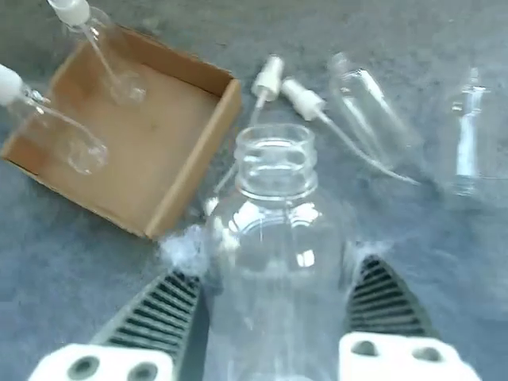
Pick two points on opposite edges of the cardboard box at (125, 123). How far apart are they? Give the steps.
True span ≈ 15.3 cm
Edge pixels: (50, 83), (206, 167)
Span in pixels = √((206 - 50)² + (167 - 83)²) = 177 px
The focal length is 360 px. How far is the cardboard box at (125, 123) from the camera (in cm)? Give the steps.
Distance from the camera = focal length · true span / span in pixels = 360 · 15.3 / 177 = 31.1 cm
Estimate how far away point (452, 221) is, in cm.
28.9
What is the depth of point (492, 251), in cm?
28.1
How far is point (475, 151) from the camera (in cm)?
30.2
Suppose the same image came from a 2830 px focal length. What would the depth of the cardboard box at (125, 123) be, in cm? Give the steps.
Distance from the camera = focal length · true span / span in pixels = 2830 · 15.3 / 177 = 244.6 cm
